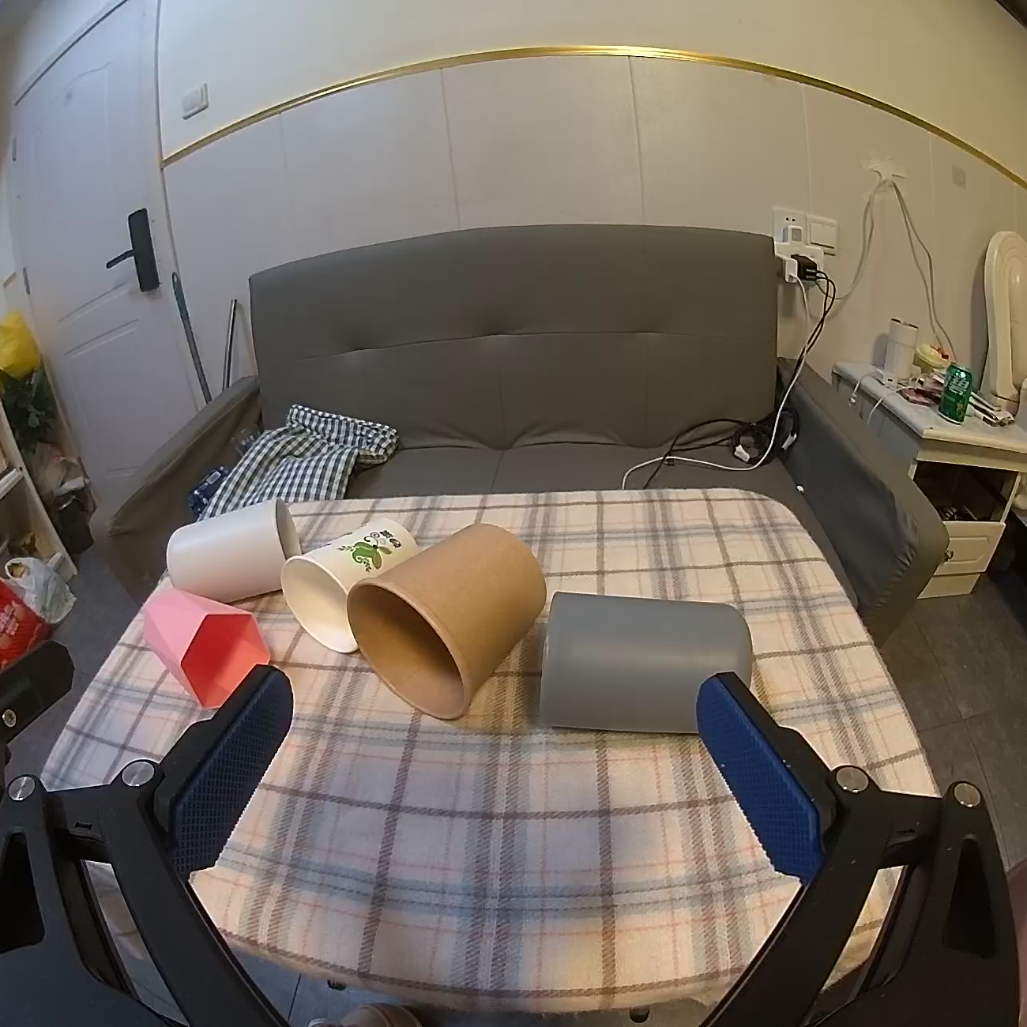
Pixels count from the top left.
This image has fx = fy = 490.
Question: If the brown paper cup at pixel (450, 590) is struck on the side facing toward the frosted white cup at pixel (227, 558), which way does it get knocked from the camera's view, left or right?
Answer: right

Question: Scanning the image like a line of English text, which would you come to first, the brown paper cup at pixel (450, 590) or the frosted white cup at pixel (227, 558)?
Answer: the frosted white cup

